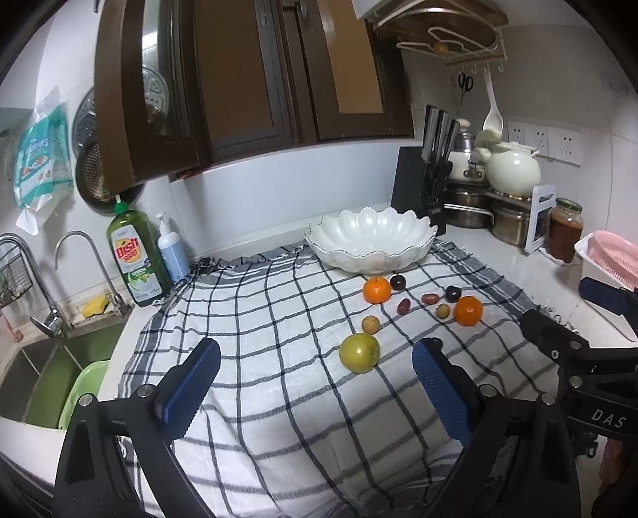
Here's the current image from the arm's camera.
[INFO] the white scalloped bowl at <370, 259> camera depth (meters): 0.41
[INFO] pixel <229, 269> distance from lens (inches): 22
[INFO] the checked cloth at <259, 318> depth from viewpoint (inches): 16
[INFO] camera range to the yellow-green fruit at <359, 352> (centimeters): 26
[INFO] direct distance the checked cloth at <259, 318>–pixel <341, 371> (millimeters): 179
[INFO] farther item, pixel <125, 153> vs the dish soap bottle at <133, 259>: dish soap bottle at <133, 259>
